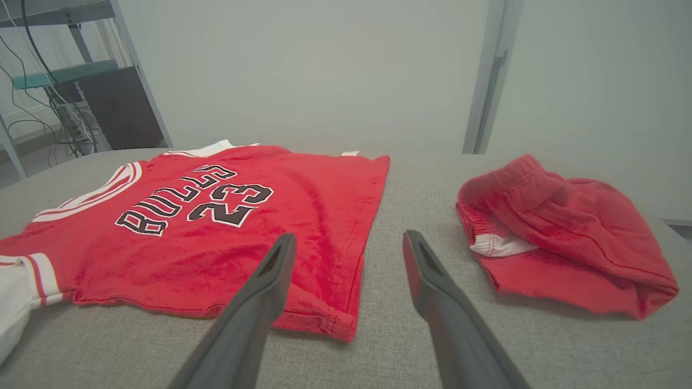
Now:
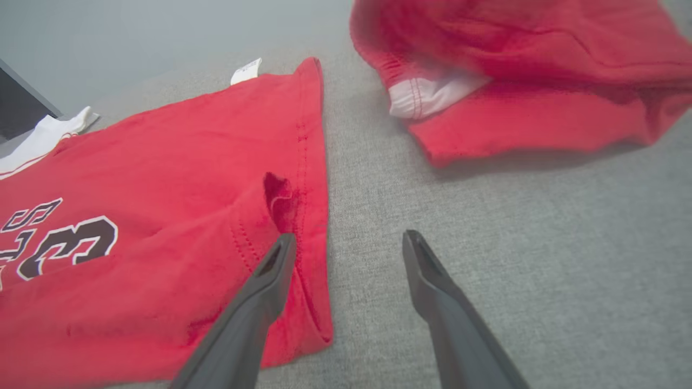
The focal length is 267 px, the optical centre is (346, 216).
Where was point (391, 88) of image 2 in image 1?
[477, 236]
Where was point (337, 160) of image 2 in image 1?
hidden
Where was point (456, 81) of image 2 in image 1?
[516, 241]
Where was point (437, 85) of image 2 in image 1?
[504, 241]
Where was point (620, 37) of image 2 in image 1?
[626, 250]
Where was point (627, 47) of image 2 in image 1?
[629, 257]
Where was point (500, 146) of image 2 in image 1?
[542, 294]
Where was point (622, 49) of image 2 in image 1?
[625, 258]
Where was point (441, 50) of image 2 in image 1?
[512, 223]
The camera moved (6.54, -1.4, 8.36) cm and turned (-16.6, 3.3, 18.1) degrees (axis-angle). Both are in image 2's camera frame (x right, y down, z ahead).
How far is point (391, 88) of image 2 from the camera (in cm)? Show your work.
Match in image 1: (477, 236)
Lens distortion: small
Corrected for the turn = (477, 236) rotated by (16.6, -3.3, -18.1) degrees = (451, 119)
Parallax in x = 451 − 391 = 60 px
Pixels from centre = 451 − 346 = 105 px
Depth = (focal length × move right − pixels from centre × move ahead) / parallax = (267 × 6.54 − 105 × 8.36) / 60 = (1746.18 − 877.8) / 60 = 868.38 / 60 = 14.5 cm
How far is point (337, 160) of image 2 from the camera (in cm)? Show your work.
Match in image 1: hidden, so can't triangulate
Depth ≈ 16.8 cm
